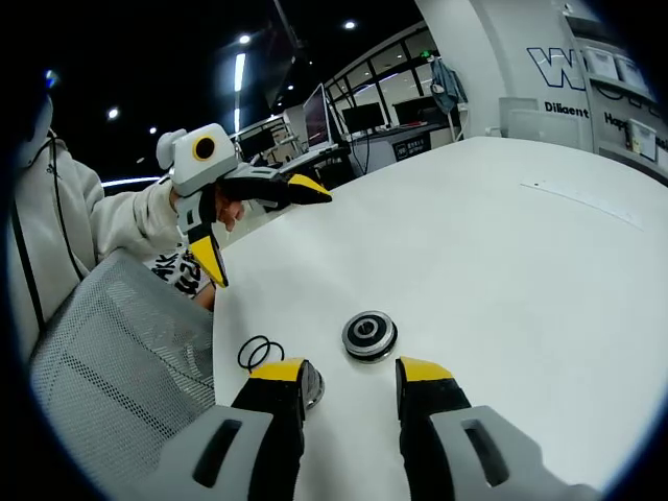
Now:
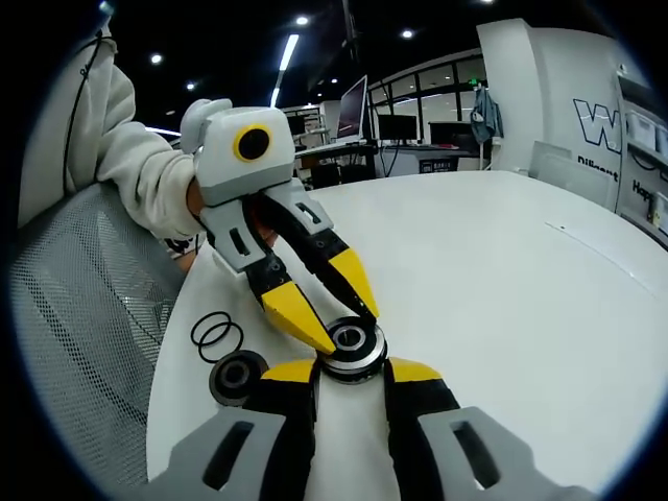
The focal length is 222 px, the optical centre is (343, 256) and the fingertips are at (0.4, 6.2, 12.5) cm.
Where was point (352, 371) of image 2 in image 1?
[371, 352]
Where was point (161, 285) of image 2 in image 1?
[186, 326]
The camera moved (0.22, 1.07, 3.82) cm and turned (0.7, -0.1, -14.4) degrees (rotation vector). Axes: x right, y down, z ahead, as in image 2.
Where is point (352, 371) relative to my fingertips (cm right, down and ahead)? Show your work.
Match in image 1: (371, 352)
Lens distortion: too large to triangulate
Depth ≈ 10.8 cm
Right of the camera ≈ 0.5 cm
Down from the camera ≈ 6.2 cm
Offset = (right, down, depth) − fingertips = (0.5, 6.2, 10.8) − (0.4, 6.2, 12.5) = (0.1, 0.0, -1.7) cm
Between the fingers? yes
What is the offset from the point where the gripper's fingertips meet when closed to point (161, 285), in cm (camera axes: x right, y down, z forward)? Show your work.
Match in image 1: (186, 326)
Lens distortion: too large to triangulate
Depth ≈ 21.0 cm
Right of the camera ≈ -23.3 cm
Down from the camera ≈ 3.7 cm
Offset = (right, down, depth) − fingertips = (-23.3, 3.7, 21.0) − (0.4, 6.2, 12.5) = (-23.7, -2.5, 8.5) cm
Between the fingers? no
